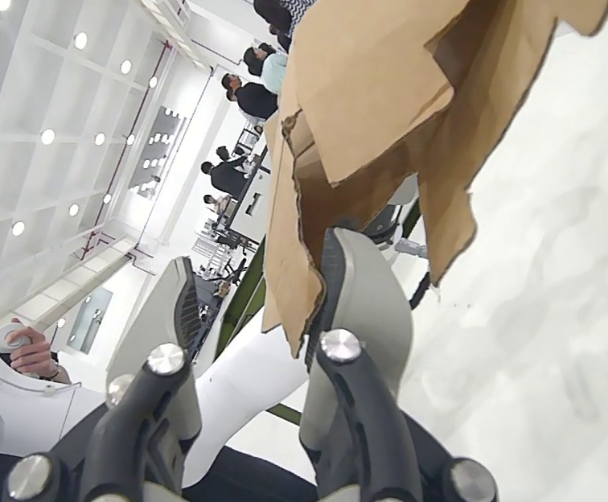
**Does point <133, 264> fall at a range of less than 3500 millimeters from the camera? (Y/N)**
N

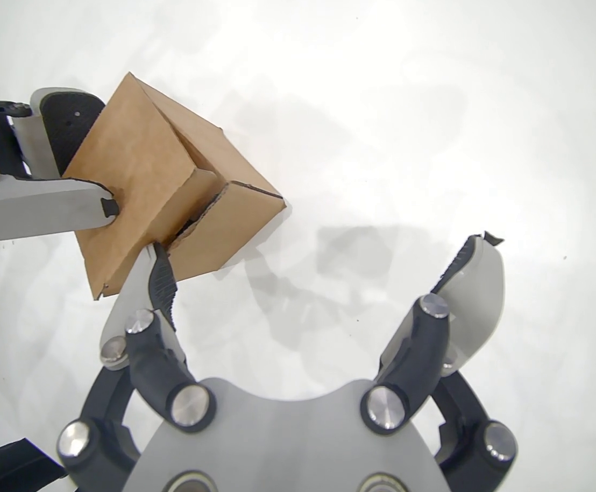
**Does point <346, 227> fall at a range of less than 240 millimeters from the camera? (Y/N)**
Y

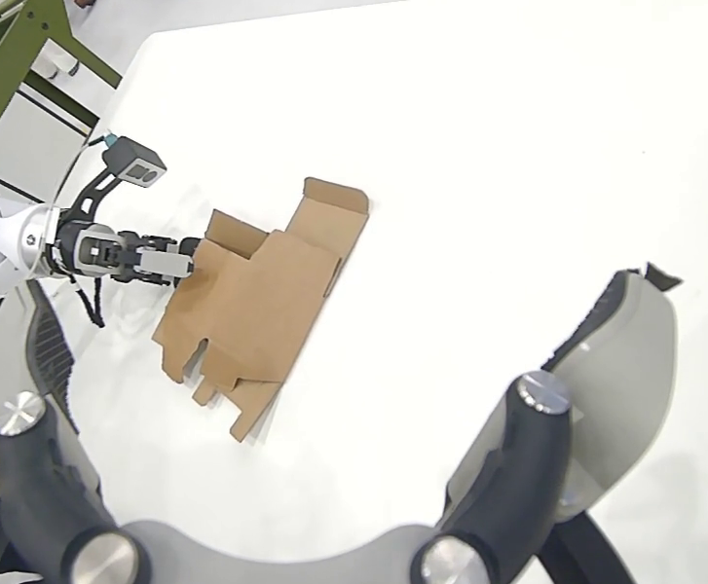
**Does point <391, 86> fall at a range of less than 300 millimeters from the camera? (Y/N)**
N

